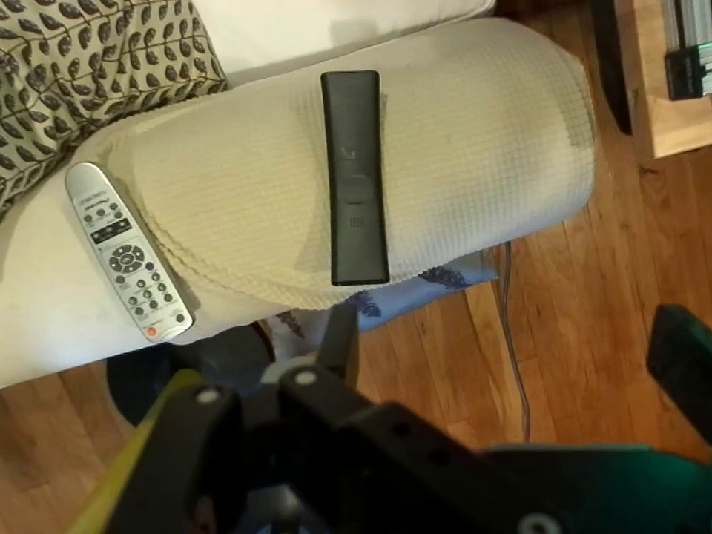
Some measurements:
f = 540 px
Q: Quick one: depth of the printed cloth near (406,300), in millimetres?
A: 1131 mm, roughly.
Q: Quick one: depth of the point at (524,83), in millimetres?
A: 507 mm, roughly.
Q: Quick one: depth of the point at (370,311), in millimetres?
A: 1131 mm, roughly.
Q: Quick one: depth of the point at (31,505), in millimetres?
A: 1296 mm, roughly.
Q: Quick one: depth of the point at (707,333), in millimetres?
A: 129 mm, roughly.
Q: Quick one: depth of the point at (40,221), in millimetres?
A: 515 mm, roughly.
